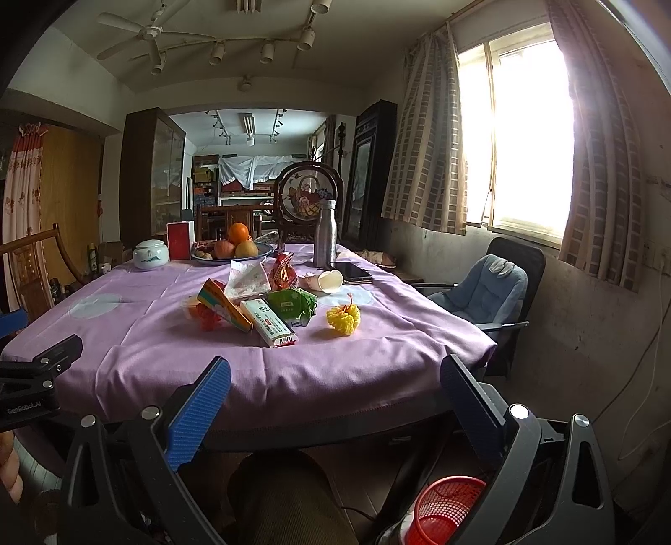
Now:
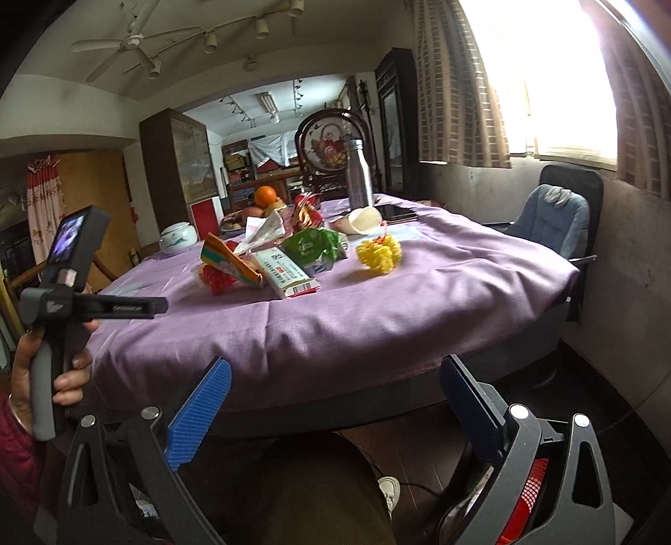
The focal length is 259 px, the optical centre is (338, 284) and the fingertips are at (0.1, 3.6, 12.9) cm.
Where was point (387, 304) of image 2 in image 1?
[351, 362]
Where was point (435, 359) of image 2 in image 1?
[380, 401]
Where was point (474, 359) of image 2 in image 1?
[408, 403]
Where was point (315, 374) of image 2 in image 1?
[300, 406]
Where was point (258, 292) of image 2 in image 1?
[245, 335]
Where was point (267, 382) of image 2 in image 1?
[264, 409]
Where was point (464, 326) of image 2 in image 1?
[403, 380]
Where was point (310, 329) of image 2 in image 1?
[299, 375]
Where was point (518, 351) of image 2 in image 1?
[442, 400]
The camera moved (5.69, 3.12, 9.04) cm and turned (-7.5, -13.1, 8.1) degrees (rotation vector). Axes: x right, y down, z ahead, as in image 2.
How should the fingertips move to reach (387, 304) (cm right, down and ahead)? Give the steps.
Same point in image 1: (351, 362)
Lens distortion: small
Without the rotation = (351, 362) rotated by (7.5, 13.1, -8.1) degrees = (420, 322)
Disparity in x = 420 - 387 = 33 px
Pixels from centre = 420 - 338 = 82 px
Depth = (focal length * move right - pixels from centre * move ahead) / disparity = (259 * 5.69 - 82 * 9.04) / 33 = (1473.71 - 741.28) / 33 = 732.43 / 33 = 22.2 cm
Right of the camera = (x - centre x) * depth / focal length = (387 - 338) * 22.2 / 259 = 4.2 cm
Down from the camera = (y - centre y) * depth / focal length = (304 - 284) * 22.2 / 259 = 1.7 cm
From the fingertips = (right, down, depth) - fingertips = (4.2, 1.7, 22.2) - (0.1, 3.6, 12.9) = (4.1, -1.9, 9.3) cm
Would the fingertips close on that exact spot? no
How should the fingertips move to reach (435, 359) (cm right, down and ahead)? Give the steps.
Same point in image 1: (380, 401)
Lens distortion: small
Without the rotation = (380, 401) rotated by (7.5, 13.1, -8.1) degrees = (455, 358)
Disparity in x = 455 - 435 = 20 px
Pixels from centre = 455 - 338 = 117 px
Depth = (focal length * move right - pixels from centre * move ahead) / disparity = (259 * 5.69 - 117 * 9.04) / 20 = (1473.71 - 1057.68) / 20 = 416.03 / 20 = 20.8 cm
Right of the camera: about 8.4 cm
Down from the camera: about 6.5 cm
From the fingertips = (right, down, depth) - fingertips = (8.4, 6.5, 20.8) - (0.1, 3.6, 12.9) = (8.3, 2.9, 7.9) cm
Would the fingertips close on that exact spot? no
